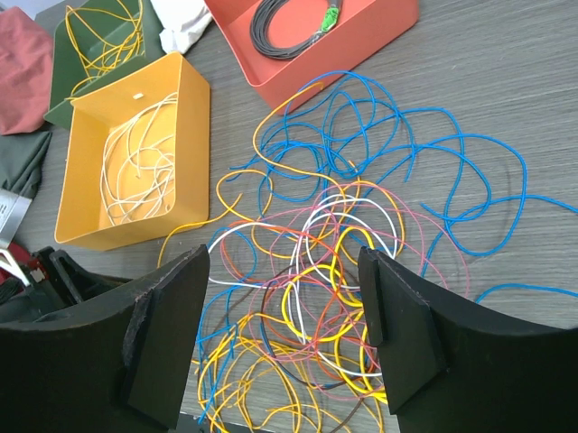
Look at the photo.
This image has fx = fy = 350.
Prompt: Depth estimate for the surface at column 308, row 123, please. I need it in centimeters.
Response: roughly 38 centimeters

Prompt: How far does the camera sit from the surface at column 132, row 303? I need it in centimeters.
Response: roughly 8 centimeters

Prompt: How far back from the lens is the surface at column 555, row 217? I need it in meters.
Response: roughly 0.26 meters

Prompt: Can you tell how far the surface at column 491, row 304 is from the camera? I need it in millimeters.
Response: roughly 262 millimeters

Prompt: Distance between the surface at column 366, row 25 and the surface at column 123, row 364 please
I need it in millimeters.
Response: roughly 349 millimeters

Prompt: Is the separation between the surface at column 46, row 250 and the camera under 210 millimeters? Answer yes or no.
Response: no

